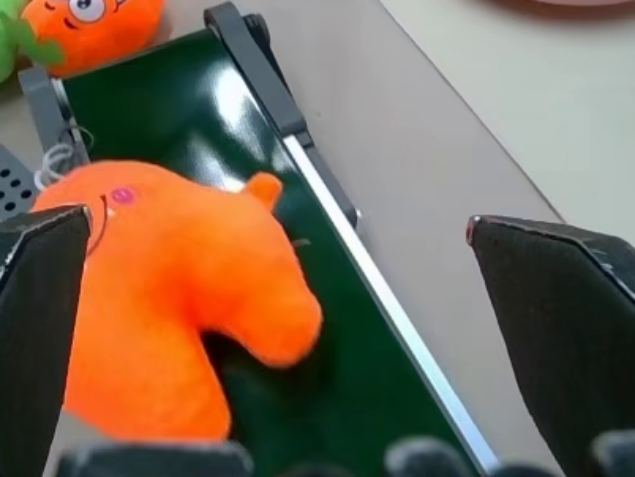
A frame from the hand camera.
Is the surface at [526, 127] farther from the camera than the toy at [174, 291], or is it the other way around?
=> The surface at [526, 127]
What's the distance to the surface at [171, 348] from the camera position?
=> Approximately 19.2 centimeters
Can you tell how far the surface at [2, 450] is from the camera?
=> Approximately 6.3 centimeters
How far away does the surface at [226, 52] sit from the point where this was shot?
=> Approximately 29.0 centimeters
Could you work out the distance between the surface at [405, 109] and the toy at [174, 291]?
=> Approximately 20.2 centimeters
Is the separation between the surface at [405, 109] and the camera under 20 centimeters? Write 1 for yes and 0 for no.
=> 0
